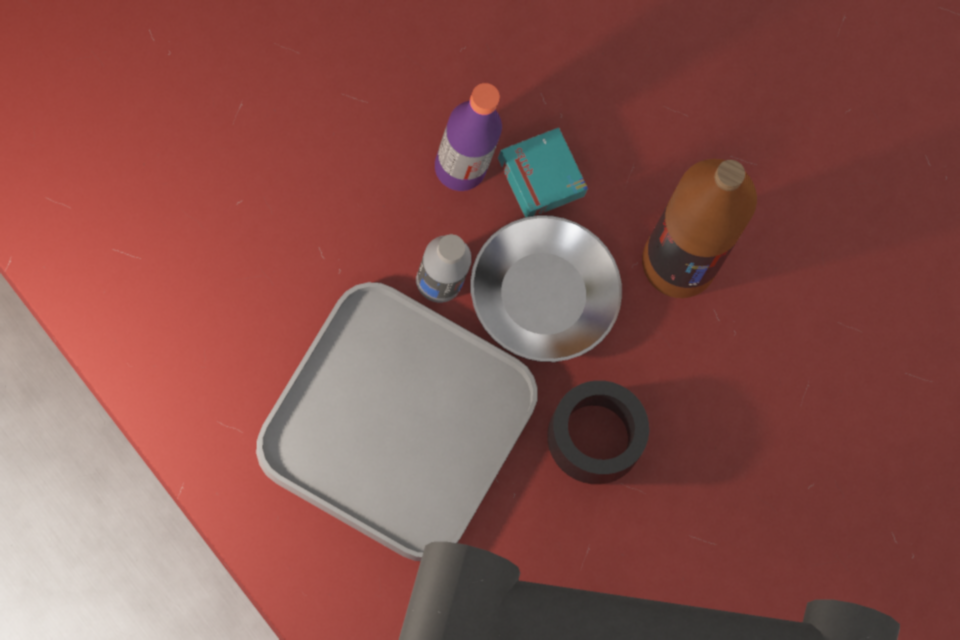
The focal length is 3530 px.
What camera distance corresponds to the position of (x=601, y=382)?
3.962m

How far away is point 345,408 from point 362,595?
0.703ft

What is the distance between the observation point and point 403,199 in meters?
4.047

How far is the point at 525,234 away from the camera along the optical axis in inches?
158.92

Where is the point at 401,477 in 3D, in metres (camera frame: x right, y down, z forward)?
(-0.088, 0.176, 3.948)

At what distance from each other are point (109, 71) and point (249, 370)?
0.389 m

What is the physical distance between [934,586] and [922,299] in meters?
0.340

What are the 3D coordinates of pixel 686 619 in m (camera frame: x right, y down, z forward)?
(0.212, 0.307, 3.616)

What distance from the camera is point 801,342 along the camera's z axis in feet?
13.310

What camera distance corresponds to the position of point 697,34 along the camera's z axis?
4153 mm

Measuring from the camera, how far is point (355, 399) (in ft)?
13.018

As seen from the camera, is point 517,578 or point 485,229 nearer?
point 517,578

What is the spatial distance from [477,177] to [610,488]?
386 millimetres

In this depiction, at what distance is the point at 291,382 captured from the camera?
394.6cm

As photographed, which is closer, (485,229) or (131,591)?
(485,229)

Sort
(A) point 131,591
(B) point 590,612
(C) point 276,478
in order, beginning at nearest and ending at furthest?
1. (B) point 590,612
2. (C) point 276,478
3. (A) point 131,591

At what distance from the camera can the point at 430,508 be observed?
394.2 cm
